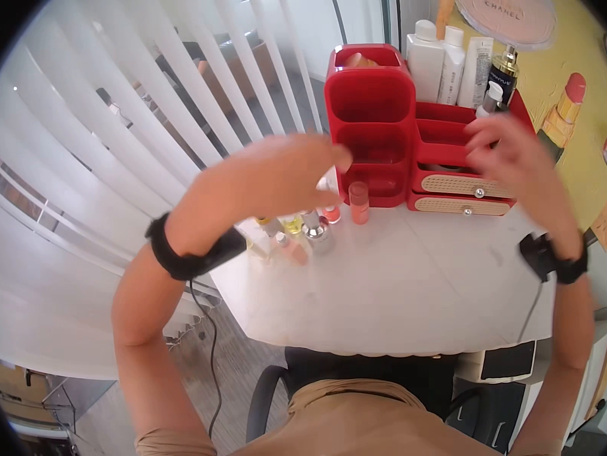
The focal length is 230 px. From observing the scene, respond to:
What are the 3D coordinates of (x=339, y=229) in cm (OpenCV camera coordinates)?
(6.6, 0.3, 42.9)

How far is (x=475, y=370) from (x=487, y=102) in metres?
0.590

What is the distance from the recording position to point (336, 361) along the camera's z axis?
0.507 metres

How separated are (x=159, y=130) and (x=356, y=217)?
0.561 metres

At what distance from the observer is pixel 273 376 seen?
0.467 m

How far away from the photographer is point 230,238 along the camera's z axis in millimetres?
228

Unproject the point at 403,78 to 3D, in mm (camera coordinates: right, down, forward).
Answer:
(128, -198, 238)

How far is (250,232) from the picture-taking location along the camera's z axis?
1.444 feet

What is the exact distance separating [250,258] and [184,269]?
0.859 feet

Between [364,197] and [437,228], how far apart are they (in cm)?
15.9

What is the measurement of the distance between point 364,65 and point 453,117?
0.484ft

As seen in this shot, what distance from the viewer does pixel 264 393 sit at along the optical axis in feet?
1.449

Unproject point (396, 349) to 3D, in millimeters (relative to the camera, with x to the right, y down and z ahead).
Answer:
(161, 211, 341)

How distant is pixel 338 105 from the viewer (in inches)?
11.49

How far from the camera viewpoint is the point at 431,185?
30.8 centimetres

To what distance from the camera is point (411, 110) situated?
0.268 metres

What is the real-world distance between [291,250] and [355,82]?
0.269 metres

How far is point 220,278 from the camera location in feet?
1.462
